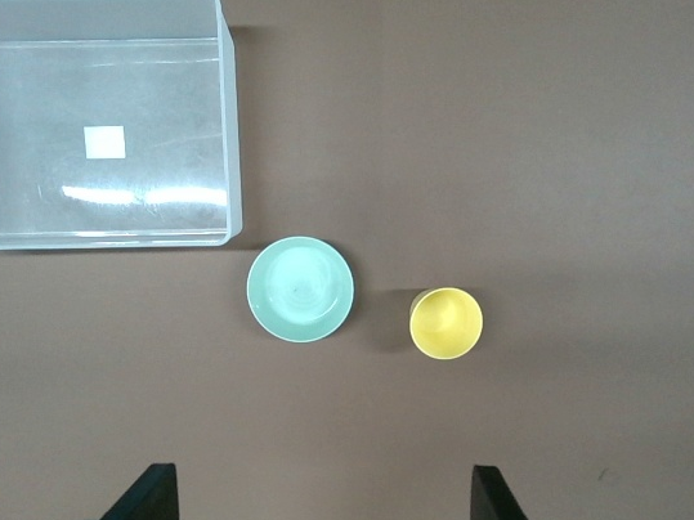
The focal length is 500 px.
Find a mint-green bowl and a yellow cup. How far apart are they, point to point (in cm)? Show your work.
Mint-green bowl: pixel (301, 282), depth ≈ 59.7 cm
Yellow cup: pixel (444, 314), depth ≈ 59.5 cm
Gap in the image plane ≈ 17.4 cm
Depth gap = 59.7 - 59.5 = 0.2 cm
Distance = √(gap in the image plane² + depth gap²) = √(17.4² + 0.2²) = 17.4 cm
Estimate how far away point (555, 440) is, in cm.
63.1
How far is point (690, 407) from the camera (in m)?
0.63
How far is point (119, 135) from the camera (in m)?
0.57
